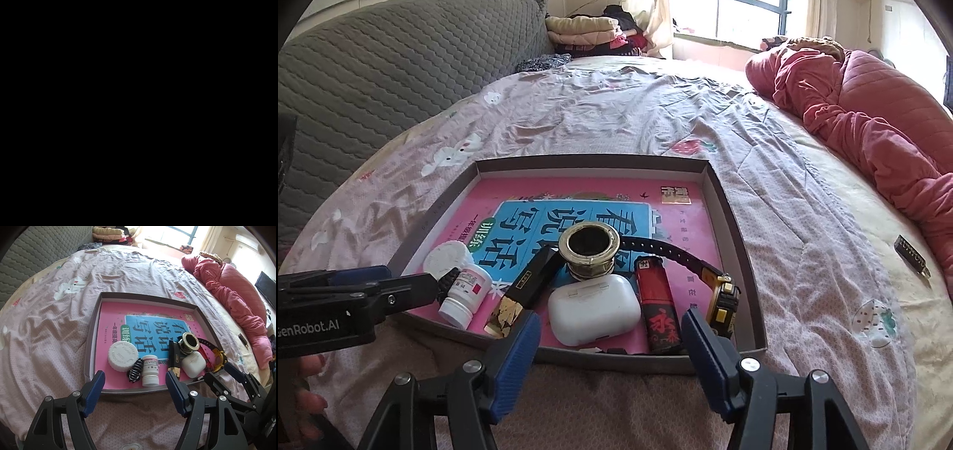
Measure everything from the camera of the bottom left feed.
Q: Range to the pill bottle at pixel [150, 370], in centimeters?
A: Roughly 15.3 centimeters
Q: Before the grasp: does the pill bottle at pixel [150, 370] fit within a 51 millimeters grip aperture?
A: Yes
